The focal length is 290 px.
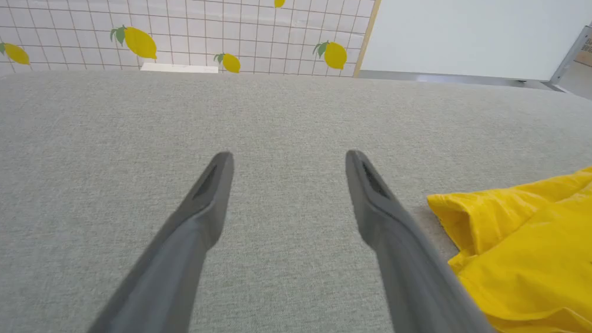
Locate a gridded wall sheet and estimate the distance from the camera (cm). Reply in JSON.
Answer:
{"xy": [137, 9], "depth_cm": 69.1}

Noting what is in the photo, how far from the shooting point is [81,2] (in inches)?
25.52

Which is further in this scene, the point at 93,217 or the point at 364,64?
the point at 364,64

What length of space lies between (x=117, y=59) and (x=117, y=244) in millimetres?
802

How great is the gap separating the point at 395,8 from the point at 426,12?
0.132 meters

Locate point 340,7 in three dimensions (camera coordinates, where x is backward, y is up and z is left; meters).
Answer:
(-0.804, 0.466, -0.129)

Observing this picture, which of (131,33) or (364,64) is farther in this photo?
(364,64)

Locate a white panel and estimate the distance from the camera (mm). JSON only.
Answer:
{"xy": [490, 3], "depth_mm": 1077}

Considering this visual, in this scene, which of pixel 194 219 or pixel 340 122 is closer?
pixel 194 219

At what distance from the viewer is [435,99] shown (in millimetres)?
409

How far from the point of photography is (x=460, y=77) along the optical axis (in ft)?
4.270

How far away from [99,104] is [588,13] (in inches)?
72.76

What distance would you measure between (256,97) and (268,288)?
0.734 ft

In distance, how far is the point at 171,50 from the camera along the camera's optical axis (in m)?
0.787

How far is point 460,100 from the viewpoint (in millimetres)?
420

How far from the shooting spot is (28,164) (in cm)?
21.2

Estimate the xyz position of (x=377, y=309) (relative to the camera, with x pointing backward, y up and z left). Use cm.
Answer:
(-17.8, -8.4, -4.7)

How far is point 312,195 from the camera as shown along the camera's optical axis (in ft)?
0.753

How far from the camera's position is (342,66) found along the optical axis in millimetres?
947
